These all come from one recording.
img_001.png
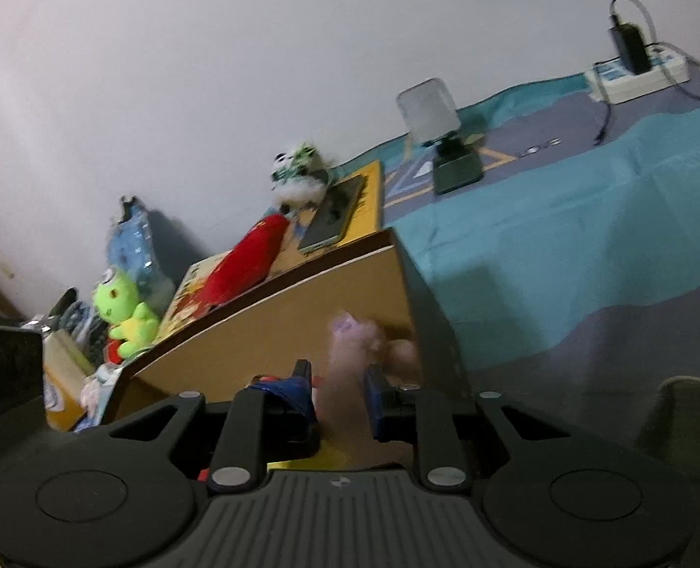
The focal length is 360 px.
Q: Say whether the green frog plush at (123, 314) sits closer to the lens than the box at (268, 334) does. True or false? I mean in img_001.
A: False
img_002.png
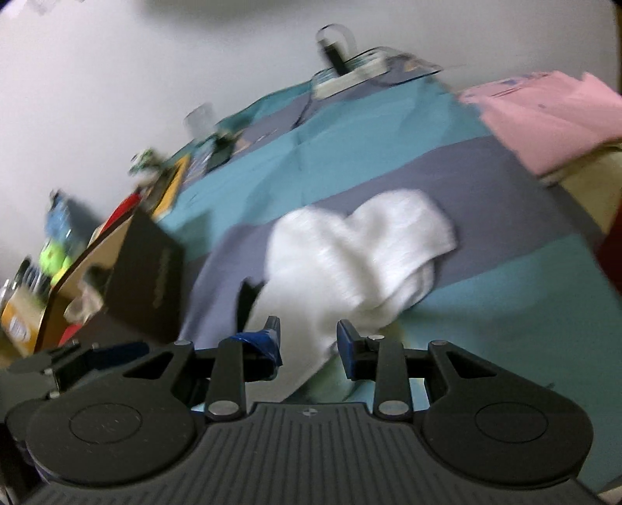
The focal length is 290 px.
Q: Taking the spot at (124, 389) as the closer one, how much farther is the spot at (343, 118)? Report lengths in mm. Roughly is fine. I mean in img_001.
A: 243 mm
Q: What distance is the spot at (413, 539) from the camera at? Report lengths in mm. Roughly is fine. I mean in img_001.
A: 42 mm
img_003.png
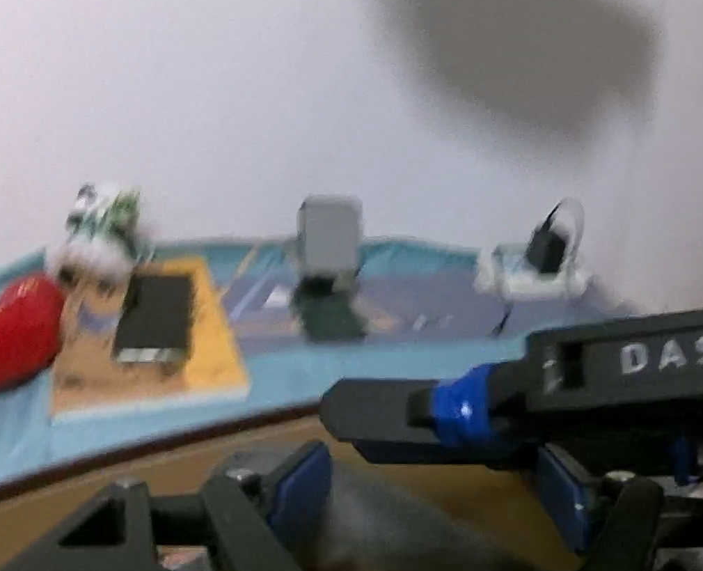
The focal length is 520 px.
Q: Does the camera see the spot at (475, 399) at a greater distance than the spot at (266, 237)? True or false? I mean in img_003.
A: False
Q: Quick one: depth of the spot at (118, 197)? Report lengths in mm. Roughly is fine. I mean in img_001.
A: 731 mm
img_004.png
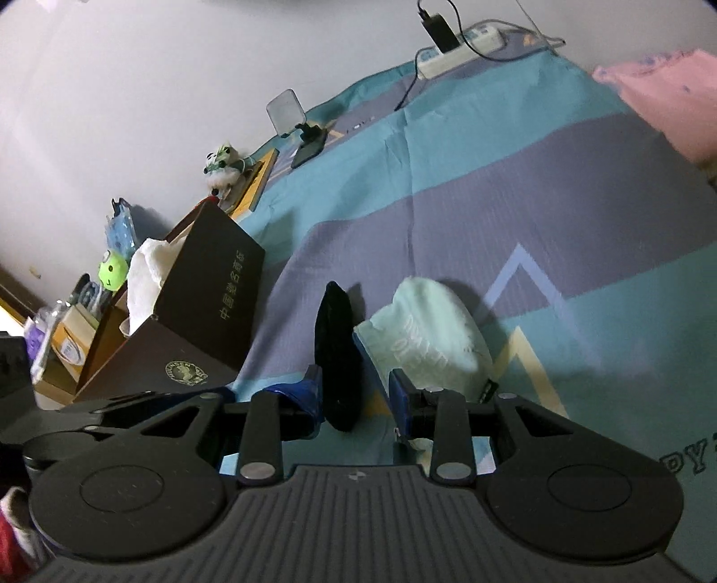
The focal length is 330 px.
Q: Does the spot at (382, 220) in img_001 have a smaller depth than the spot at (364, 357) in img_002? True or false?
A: False
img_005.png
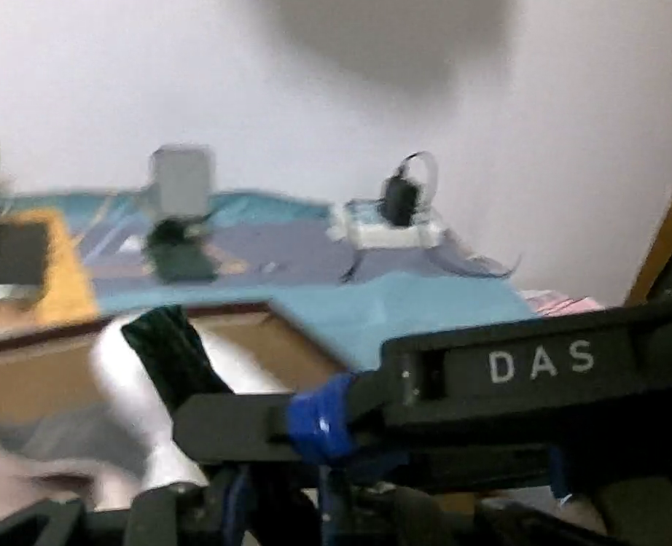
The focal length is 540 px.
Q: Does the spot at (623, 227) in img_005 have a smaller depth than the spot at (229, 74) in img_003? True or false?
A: False
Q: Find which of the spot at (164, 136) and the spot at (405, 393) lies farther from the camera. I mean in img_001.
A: The spot at (164, 136)
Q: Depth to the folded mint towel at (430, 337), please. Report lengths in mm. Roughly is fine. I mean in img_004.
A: 195 mm
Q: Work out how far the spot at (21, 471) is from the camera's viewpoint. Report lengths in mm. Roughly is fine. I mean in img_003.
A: 317 mm
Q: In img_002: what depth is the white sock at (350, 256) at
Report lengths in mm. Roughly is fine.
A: 213 mm
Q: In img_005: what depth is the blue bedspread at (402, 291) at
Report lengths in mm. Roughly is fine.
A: 643 mm
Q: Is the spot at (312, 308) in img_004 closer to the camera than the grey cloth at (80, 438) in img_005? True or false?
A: False
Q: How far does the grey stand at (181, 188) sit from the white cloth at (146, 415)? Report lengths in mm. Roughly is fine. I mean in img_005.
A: 399 mm
